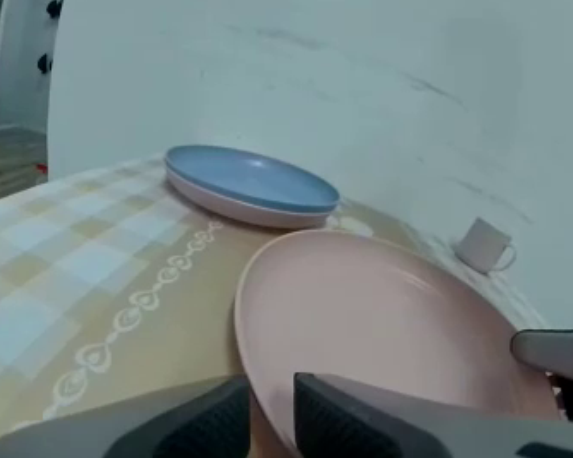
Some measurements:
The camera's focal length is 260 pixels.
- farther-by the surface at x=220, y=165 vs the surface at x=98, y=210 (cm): 19.6
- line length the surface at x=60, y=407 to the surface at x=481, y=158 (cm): 72.6
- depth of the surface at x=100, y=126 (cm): 60.5
